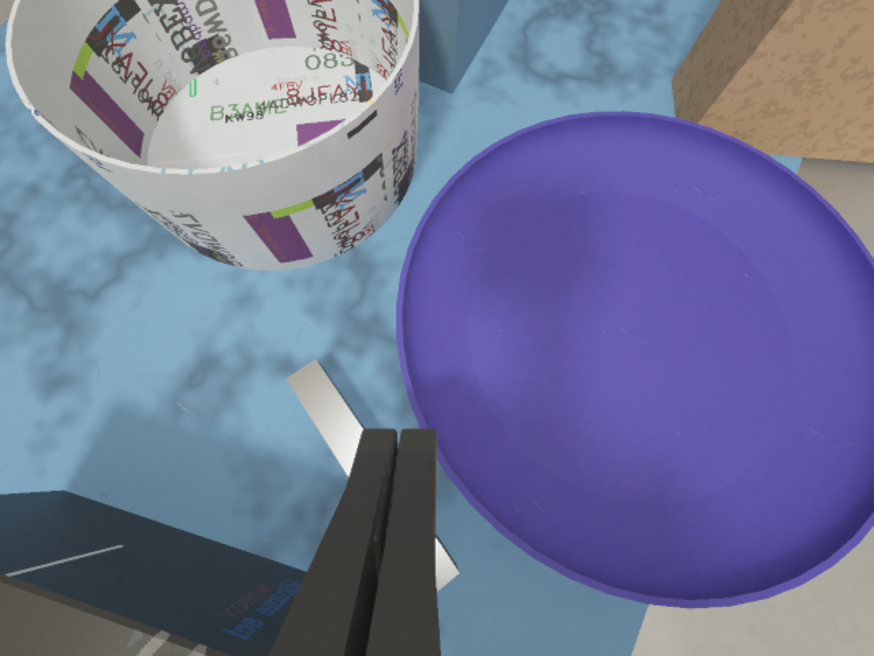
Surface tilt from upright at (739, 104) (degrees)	0
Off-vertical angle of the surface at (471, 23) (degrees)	0
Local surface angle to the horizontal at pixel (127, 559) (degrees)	90
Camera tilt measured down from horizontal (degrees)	72
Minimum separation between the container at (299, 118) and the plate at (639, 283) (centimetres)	1.5
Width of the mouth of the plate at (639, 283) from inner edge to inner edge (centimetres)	15.2
